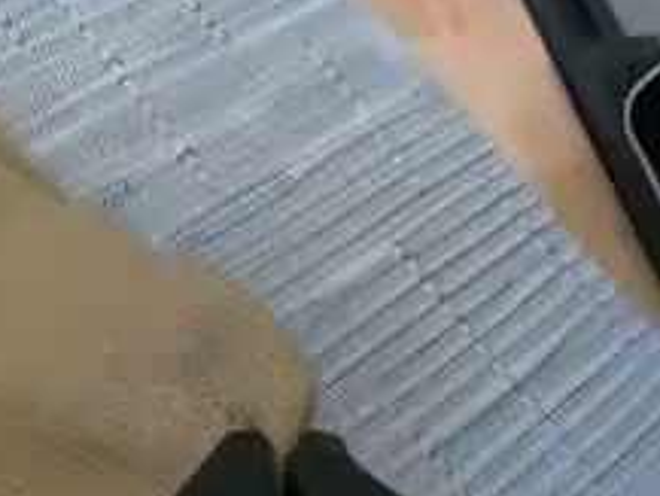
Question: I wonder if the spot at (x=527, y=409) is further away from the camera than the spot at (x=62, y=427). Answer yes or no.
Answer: yes

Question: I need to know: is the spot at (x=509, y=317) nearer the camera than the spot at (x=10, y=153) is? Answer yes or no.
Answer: no

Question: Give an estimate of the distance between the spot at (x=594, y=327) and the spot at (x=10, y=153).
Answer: 10.2 centimetres

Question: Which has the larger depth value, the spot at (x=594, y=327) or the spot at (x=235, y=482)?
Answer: the spot at (x=594, y=327)

